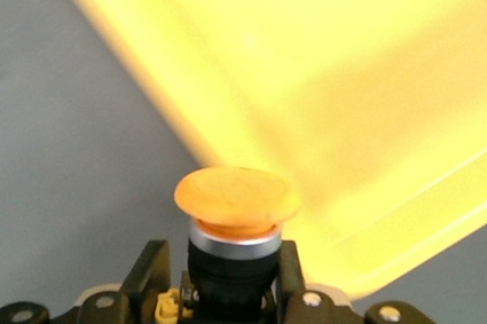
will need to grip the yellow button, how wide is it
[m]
0.036
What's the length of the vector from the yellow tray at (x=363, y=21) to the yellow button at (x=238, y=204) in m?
0.160
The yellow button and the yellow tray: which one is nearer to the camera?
yellow button
